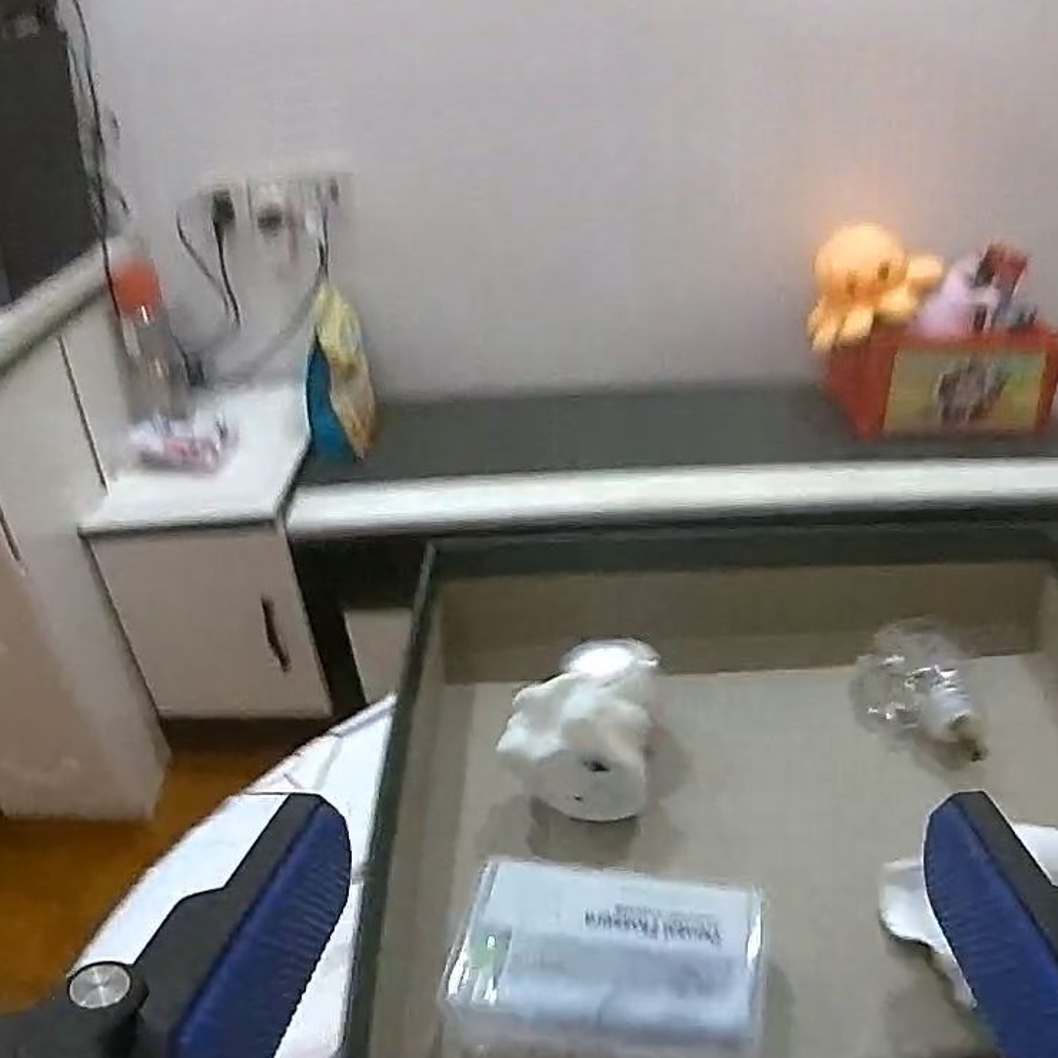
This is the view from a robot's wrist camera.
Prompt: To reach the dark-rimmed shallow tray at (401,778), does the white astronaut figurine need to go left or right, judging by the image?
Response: Left.

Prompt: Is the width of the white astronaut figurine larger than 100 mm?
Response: Nope.

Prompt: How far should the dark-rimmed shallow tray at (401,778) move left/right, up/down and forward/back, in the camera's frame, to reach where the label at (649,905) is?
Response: 78 mm right, 30 mm down, 27 mm back.

